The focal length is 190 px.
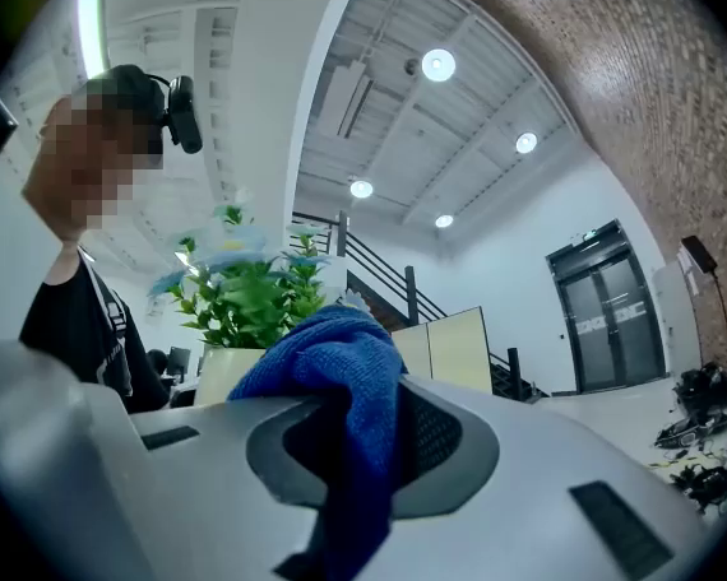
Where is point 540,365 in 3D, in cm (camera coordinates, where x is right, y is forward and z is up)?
(411.5, 337.8, -182.5)

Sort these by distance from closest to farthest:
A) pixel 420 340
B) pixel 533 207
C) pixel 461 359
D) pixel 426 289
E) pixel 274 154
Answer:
pixel 274 154
pixel 461 359
pixel 420 340
pixel 533 207
pixel 426 289

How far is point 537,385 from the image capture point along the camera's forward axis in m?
3.319

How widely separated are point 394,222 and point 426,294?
2.755 metres

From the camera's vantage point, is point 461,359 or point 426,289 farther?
point 426,289

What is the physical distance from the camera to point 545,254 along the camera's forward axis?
3518 mm

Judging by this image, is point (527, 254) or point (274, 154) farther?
point (527, 254)

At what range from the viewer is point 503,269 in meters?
4.594

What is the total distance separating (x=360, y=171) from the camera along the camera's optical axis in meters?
5.010

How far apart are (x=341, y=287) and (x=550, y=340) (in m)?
4.834

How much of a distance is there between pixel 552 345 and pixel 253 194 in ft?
19.437

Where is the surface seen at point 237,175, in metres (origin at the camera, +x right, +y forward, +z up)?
(-0.989, 1.225, 0.878)

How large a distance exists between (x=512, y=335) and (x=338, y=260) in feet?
15.397

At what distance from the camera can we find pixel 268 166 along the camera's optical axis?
1.200 metres

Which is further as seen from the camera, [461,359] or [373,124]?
[373,124]

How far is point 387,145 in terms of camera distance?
3981 mm

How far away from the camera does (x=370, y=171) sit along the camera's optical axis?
15.721ft

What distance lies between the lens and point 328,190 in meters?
5.656

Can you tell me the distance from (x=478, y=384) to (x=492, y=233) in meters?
4.834

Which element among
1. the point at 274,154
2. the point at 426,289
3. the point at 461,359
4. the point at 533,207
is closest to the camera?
the point at 274,154

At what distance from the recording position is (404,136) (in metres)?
3.936

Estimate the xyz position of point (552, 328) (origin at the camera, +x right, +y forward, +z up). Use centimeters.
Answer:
(430.4, 324.7, -92.1)

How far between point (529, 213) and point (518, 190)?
0.817 m
